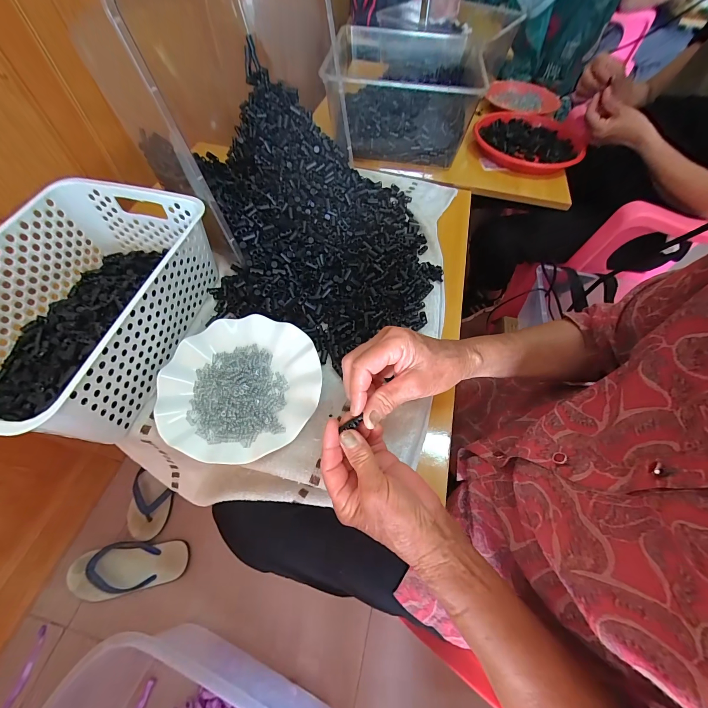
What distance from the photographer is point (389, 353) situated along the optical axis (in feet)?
0.911

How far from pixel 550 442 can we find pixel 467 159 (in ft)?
2.147

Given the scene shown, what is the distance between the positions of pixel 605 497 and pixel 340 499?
22.0cm

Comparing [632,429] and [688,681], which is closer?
[688,681]

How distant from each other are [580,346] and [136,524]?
3.036 feet

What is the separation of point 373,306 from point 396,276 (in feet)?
0.234

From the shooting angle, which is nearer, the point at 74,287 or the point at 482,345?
the point at 482,345

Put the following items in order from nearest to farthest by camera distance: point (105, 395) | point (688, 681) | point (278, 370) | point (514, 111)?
point (688, 681) < point (105, 395) < point (278, 370) < point (514, 111)

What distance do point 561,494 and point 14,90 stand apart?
2.695ft

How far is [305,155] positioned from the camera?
500 mm

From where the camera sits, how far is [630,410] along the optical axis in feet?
0.849

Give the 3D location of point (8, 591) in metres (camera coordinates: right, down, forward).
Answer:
(-0.671, 0.461, 0.603)

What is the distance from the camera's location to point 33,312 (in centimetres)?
38.7

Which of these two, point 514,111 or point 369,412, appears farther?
point 514,111

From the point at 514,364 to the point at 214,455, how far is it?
1.096ft

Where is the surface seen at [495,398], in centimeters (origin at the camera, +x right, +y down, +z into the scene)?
(20.3, 6.4, 44.6)

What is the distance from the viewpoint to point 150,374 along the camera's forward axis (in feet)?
1.187

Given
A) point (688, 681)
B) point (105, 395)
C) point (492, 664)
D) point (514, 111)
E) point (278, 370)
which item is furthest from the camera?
point (514, 111)

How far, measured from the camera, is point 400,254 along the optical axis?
0.497 m

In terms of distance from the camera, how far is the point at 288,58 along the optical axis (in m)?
0.731

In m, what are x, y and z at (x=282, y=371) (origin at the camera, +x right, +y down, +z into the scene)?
(-0.090, 0.022, 0.393)

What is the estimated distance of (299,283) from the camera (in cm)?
44.6

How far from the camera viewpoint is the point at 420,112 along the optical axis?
69.0 centimetres
